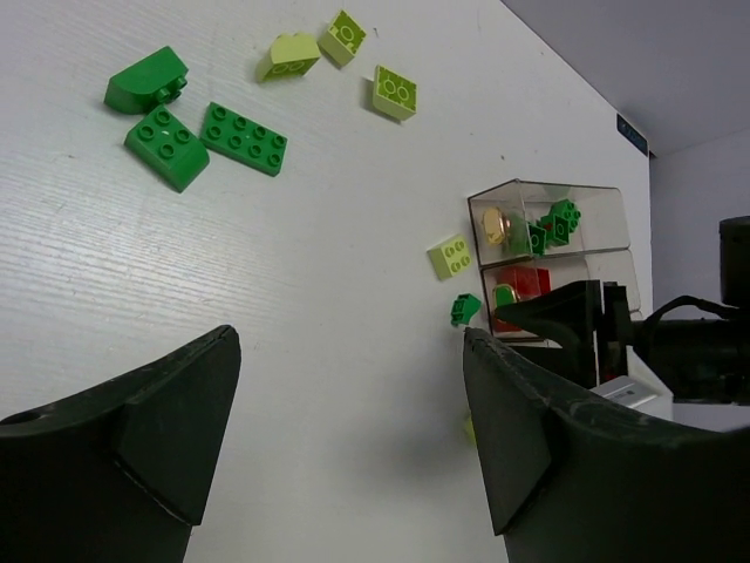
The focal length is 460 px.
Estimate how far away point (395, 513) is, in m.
0.40
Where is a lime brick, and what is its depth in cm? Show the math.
Location: (342, 40)
Edge pixels: (328, 28), (357, 50)
Apparent size = √((357 - 328)² + (50 - 28)²) = 36 px
Real size ≈ 3.1 cm
Depth = focal length × real size / apparent size = 460 × 3.1 / 36 = 39.6 cm
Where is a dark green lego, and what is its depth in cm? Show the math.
Location: (230, 134)
Edge pixels: (204, 121), (283, 160)
Apparent size = √((283 - 204)² + (160 - 121)²) = 88 px
Real size ≈ 6.3 cm
Depth = focal length × real size / apparent size = 460 × 6.3 / 88 = 32.9 cm
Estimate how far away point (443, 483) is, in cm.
43.1
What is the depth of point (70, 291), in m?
0.28
